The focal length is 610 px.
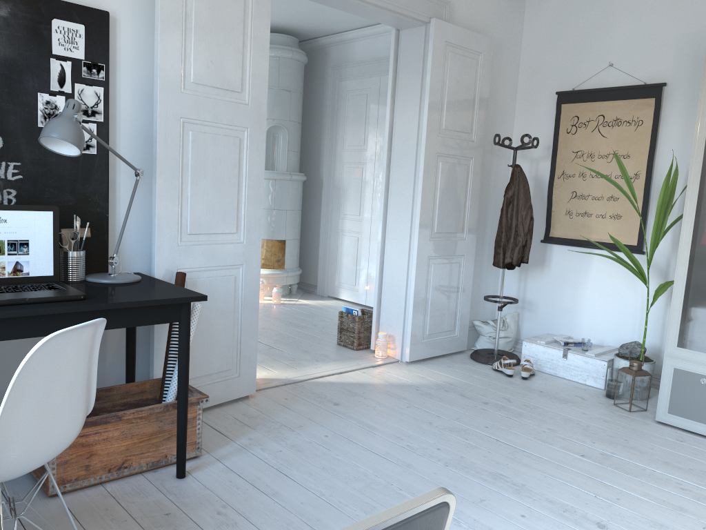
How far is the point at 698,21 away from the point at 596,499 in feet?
10.2

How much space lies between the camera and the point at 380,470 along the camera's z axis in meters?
2.66

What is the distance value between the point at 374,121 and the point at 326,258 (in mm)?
1588

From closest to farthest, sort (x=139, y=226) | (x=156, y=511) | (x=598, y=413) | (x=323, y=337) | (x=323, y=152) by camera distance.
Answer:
1. (x=156, y=511)
2. (x=139, y=226)
3. (x=598, y=413)
4. (x=323, y=337)
5. (x=323, y=152)

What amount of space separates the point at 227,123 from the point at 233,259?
70 centimetres

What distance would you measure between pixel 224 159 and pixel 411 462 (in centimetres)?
173

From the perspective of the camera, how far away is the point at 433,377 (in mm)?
4082

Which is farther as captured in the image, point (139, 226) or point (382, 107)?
point (382, 107)

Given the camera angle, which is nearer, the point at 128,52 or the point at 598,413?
the point at 128,52

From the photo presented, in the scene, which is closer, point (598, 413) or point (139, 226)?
point (139, 226)

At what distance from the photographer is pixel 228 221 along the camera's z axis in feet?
10.4

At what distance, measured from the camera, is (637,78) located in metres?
4.18

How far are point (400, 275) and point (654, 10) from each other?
244cm

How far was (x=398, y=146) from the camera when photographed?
170 inches

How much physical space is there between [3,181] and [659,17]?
4016mm

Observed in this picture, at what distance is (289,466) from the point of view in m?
2.65

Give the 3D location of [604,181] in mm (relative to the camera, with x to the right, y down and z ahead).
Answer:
(1786, -670, 4346)

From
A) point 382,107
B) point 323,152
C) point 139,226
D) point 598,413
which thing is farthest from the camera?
point 323,152

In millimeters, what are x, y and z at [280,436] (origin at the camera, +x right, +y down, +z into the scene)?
(-352, 776, 2962)

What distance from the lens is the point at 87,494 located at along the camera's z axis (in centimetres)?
232

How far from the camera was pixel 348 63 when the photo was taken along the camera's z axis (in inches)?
250

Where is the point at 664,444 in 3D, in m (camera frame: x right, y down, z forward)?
(1.61, 0.87, 3.15)

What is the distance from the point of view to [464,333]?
4722mm
